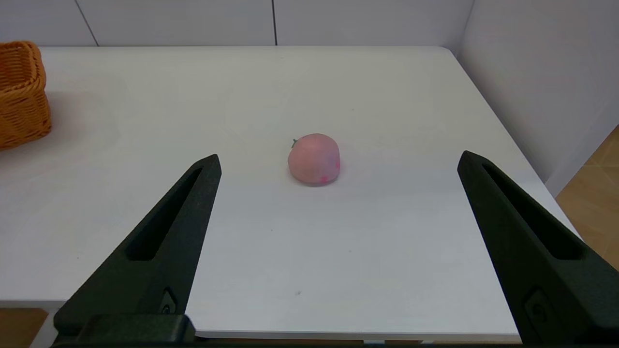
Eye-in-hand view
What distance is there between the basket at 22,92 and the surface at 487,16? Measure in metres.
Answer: 0.733
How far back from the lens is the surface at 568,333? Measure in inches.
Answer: 2.6
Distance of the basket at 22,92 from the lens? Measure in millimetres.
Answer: 410
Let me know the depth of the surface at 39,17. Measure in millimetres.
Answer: 650
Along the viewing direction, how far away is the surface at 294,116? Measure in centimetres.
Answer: 47.6
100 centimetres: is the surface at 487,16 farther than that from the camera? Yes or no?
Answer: no
